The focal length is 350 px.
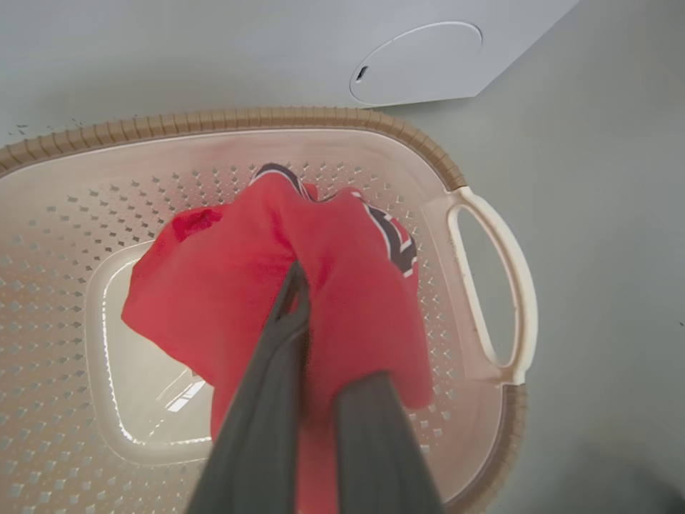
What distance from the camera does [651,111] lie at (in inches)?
19.26

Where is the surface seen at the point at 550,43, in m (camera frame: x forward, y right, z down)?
(0.468, 0.279, -0.287)

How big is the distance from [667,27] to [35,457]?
0.895 meters

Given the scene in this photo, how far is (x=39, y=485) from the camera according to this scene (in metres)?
0.177

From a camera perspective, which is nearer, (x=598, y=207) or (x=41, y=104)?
(x=41, y=104)

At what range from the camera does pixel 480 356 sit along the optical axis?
0.805 feet

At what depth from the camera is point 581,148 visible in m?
0.448

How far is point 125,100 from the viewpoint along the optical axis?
25.5 centimetres

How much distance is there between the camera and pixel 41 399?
0.658 feet

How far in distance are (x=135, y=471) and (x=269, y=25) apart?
319mm

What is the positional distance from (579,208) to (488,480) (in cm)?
36.2

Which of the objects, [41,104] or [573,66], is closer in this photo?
[41,104]

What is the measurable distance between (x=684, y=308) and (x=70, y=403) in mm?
651

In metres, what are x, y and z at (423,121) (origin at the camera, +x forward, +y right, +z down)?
(0.398, 0.091, -0.154)

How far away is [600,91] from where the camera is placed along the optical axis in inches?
18.65

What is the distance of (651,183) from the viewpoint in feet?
1.528

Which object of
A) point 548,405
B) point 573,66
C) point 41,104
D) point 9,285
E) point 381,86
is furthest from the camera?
point 573,66

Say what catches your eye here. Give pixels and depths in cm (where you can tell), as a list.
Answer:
- basket (190, 121): 19.5 cm
- red clothes (225, 300)
